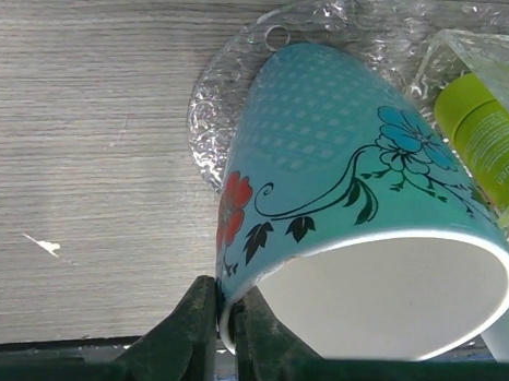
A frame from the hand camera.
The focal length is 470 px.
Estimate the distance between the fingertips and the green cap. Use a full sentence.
The green cap is located 12.8 centimeters from the end effector's fingertips.
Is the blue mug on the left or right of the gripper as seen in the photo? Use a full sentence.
Relative to the end effector, the blue mug falls on the right.
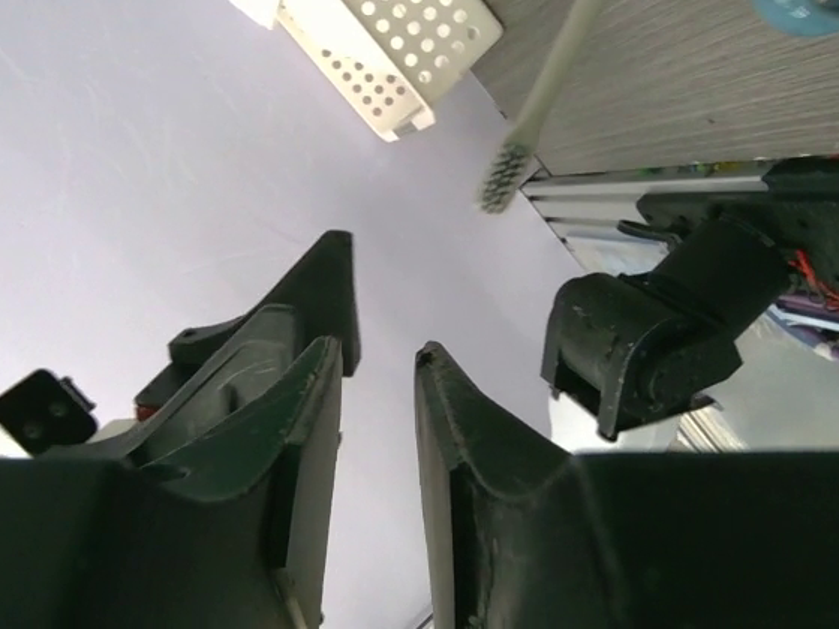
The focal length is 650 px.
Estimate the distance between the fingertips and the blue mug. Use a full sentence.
The blue mug is located 12.6 centimeters from the end effector's fingertips.
